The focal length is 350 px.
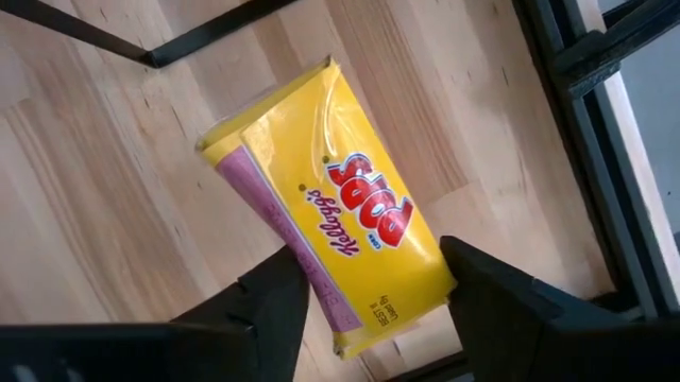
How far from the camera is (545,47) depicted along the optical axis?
187 mm

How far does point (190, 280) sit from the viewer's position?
0.726 ft

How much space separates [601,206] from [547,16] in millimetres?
111

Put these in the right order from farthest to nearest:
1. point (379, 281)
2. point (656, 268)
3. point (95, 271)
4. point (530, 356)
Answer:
point (95, 271) → point (656, 268) → point (379, 281) → point (530, 356)

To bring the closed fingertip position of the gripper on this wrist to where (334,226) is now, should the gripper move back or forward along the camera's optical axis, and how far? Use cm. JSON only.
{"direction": "back", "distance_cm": 2.7}

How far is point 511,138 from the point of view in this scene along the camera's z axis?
0.205 m

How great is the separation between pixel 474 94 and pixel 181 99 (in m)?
0.174

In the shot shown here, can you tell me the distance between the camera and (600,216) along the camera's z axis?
8.03 inches

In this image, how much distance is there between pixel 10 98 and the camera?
8.13 inches

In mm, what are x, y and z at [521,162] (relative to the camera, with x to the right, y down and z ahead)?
(105, -17, 207)

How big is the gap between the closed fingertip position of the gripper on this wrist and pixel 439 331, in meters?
0.144

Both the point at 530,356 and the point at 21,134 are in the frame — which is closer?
the point at 530,356

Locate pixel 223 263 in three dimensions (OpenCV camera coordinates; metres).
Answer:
(-0.079, 0.046, 0.219)

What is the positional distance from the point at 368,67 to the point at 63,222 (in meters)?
0.214

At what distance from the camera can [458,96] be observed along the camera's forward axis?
0.202 metres

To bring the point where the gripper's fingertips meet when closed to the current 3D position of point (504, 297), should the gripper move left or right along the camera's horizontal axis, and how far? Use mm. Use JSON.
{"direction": "right", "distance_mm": 21}

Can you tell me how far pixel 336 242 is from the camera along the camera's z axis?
0.083 m

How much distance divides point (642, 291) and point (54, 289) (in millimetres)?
363

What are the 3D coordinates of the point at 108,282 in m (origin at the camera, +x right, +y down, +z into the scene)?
(-0.155, 0.060, 0.222)

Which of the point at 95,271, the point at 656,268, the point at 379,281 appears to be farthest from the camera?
the point at 95,271

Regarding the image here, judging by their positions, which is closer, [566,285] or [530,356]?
[530,356]

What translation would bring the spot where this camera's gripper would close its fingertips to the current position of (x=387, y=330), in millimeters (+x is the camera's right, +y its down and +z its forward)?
(-1, 16, -23)

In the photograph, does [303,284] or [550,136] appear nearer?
[303,284]

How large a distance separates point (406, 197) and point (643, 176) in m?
0.192

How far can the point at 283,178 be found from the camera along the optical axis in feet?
0.263

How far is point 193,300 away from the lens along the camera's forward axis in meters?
0.223

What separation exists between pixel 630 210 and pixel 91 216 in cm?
32.3
